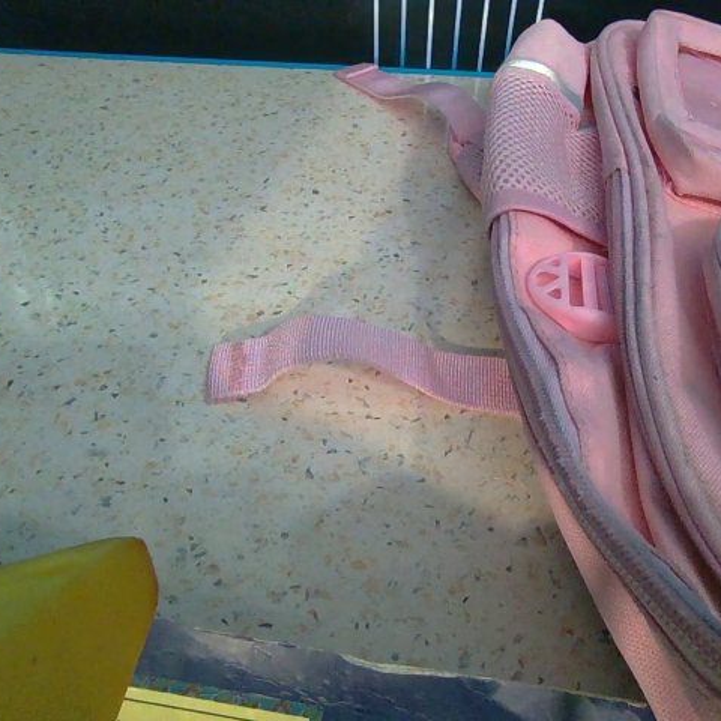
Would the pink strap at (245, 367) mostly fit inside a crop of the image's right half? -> No
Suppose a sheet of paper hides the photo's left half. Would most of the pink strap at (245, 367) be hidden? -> Yes
